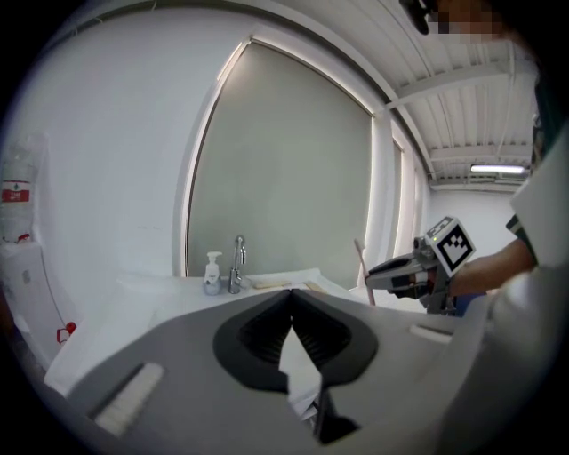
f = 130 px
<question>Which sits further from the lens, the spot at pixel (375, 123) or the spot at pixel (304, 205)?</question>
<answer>The spot at pixel (375, 123) sits farther back.</answer>
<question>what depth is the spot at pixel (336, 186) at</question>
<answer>I'd estimate 1007 millimetres.</answer>
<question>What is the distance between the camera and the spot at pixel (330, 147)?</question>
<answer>Roughly 940 millimetres.</answer>
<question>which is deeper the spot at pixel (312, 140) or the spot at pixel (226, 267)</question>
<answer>The more distant is the spot at pixel (312, 140).</answer>
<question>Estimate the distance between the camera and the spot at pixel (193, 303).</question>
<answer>Its depth is about 395 millimetres.</answer>
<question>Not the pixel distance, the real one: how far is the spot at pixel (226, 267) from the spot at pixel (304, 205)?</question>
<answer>Roughly 614 millimetres.</answer>
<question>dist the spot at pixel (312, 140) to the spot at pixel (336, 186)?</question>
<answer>Around 392 millimetres, point to point.</answer>
